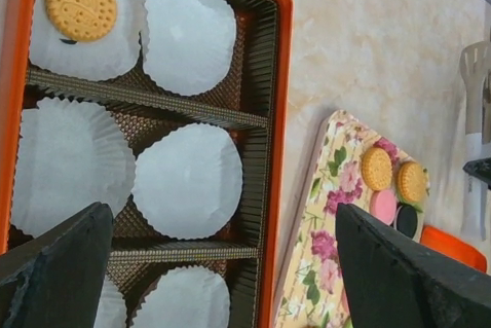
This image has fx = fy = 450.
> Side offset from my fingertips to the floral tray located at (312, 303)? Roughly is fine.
Right: 4 in
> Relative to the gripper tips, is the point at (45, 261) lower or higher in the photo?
Lower
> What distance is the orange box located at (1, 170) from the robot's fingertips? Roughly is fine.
6 in
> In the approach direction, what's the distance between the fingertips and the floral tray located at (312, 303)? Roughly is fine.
4 in
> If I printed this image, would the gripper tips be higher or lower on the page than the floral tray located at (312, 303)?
Higher
